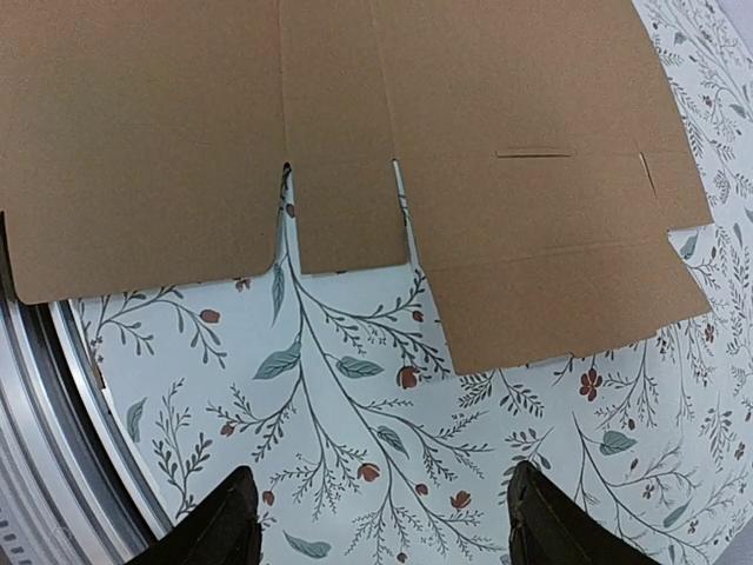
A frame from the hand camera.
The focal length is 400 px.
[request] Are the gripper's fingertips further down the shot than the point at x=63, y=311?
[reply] Yes
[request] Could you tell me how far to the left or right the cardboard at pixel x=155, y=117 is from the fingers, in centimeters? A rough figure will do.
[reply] 13 centimeters to the left
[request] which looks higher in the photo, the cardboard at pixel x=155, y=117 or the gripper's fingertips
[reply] The cardboard at pixel x=155, y=117
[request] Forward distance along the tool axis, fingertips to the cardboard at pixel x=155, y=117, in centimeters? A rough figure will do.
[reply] Approx. 16 centimeters
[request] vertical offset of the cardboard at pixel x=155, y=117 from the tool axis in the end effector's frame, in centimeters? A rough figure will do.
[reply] 9 centimeters up
